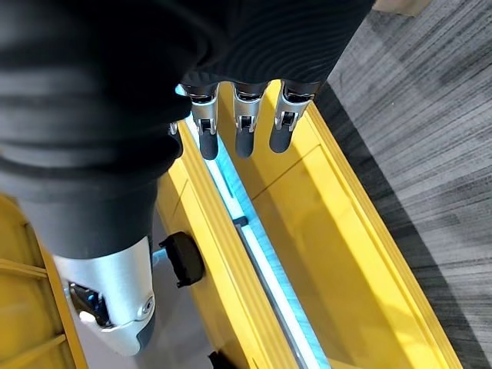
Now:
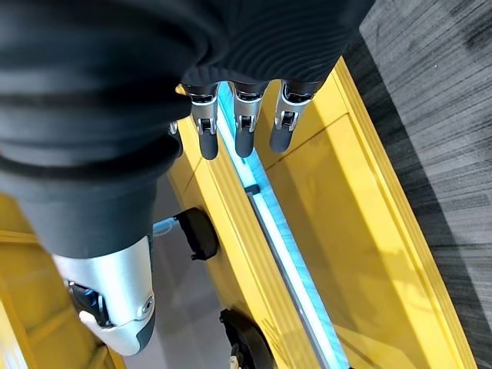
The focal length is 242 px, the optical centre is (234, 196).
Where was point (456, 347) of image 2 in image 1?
out of view
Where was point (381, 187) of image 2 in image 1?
[357, 210]
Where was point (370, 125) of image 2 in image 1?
[341, 155]
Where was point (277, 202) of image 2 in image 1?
[265, 232]
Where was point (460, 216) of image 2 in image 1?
[435, 236]
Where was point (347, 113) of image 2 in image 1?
[320, 144]
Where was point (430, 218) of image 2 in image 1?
[408, 240]
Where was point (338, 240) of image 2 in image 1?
[324, 266]
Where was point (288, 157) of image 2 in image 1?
[271, 187]
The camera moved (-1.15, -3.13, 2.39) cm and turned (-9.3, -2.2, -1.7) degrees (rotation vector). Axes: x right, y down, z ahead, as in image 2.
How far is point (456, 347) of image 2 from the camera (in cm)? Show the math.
In image 1: out of view, so can't triangulate
Estimated depth ≈ 49.0 cm
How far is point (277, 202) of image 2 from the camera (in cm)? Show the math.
In image 1: (265, 232)
Lens distortion: small
Corrected for the turn = (265, 232) rotated by (9.3, 2.2, 1.7) degrees = (274, 194)
Shift in y = 194 − 202 = -8 px, too small to triangulate
Estimated depth ≈ 94.2 cm
